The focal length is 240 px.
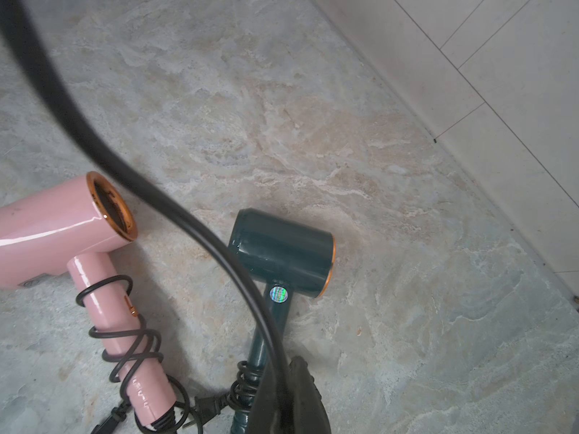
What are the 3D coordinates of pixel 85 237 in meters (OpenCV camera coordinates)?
(-0.192, 0.018, 0.224)

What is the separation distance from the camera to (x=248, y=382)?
0.25 meters

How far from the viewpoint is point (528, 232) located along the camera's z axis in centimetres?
43.3

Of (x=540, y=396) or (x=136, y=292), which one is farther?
(x=540, y=396)

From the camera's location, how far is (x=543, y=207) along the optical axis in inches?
15.61

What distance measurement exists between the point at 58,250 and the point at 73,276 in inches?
1.07

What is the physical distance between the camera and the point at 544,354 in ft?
1.25

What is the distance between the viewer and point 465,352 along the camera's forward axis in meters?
0.35

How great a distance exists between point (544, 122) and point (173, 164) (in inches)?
19.40

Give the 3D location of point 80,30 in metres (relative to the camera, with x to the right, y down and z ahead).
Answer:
(-0.283, -0.235, 0.337)

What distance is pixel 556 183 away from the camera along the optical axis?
0.37 m

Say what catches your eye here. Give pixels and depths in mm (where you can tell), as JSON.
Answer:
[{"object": "cord", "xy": [157, 196]}, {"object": "pink dryer", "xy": [42, 232], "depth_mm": 211}]

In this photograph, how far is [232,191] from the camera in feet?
1.08

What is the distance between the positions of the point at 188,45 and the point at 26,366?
41.9 centimetres

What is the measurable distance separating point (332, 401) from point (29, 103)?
0.51 m

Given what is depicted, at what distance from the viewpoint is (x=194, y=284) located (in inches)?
11.49

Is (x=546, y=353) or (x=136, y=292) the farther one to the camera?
(x=546, y=353)

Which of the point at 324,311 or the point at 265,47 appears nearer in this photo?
the point at 324,311
